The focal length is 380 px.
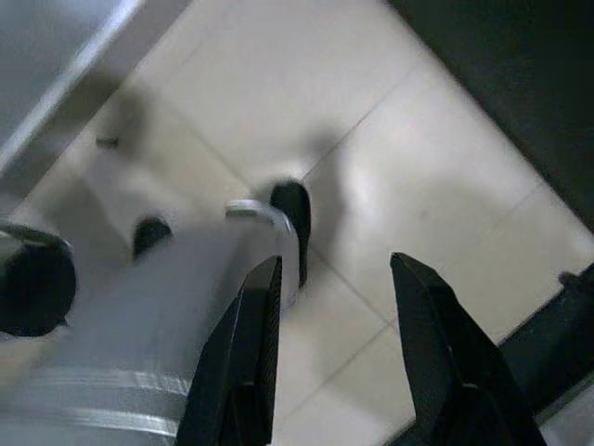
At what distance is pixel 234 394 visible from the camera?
67 millimetres

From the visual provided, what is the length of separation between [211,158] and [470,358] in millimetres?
586

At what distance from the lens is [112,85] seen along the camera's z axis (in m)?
0.607

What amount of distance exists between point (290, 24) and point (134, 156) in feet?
1.089

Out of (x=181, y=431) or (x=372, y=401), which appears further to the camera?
(x=372, y=401)

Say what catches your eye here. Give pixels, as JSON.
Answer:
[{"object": "blurred silver leg", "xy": [140, 308]}]

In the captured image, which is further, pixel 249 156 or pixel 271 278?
pixel 249 156

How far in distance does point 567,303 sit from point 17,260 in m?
0.717

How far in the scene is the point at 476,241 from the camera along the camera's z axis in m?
0.601

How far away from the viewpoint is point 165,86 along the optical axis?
62.0 centimetres

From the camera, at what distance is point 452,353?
0.239ft

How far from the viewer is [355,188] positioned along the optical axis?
0.603 metres

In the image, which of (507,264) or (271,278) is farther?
(507,264)

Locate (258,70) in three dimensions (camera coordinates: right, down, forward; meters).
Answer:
(-0.062, -0.236, 0.594)

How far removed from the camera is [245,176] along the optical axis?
61.8 centimetres

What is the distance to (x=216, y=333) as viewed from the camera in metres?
0.081

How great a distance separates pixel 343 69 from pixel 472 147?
0.237 meters

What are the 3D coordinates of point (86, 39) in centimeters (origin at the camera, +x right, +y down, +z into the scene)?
(-30.6, -26.1, 54.2)
